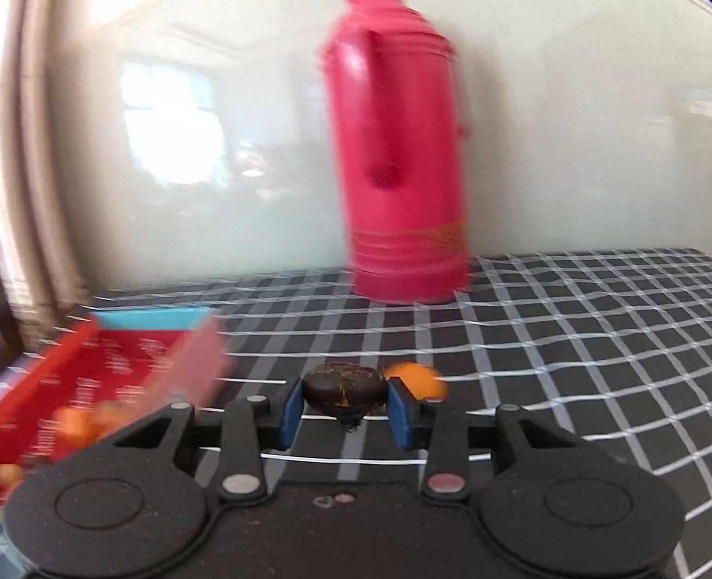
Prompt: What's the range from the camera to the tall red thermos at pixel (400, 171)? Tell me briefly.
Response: Somewhere near 31.3 cm.

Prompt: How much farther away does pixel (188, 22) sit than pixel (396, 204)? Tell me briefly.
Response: By about 5.5 cm.

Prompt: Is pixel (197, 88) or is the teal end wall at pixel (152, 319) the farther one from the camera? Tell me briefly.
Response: Farther: pixel (197, 88)

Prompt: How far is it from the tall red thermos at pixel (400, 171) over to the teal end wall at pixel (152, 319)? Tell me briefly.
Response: Close to 27.6 cm.

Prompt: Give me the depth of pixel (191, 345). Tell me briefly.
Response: Roughly 23.3 cm from the viewpoint.

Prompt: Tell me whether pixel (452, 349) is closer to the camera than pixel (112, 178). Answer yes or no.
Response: Yes.

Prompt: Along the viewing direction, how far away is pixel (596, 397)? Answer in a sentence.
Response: It's about 19.3 cm away.

